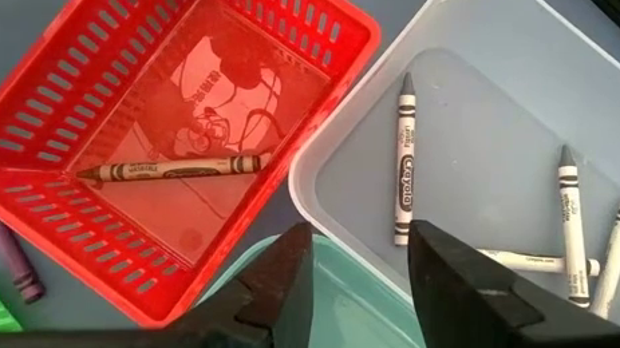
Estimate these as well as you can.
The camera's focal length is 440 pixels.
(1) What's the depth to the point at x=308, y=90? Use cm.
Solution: 22.9 centimetres
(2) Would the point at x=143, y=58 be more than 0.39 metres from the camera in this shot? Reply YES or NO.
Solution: NO
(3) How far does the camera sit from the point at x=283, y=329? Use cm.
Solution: 6.6 centimetres
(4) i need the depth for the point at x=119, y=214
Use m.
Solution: 0.222 metres
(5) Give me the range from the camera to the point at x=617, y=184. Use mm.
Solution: 222 millimetres
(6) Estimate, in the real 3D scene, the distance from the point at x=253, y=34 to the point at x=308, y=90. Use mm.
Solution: 42 millimetres
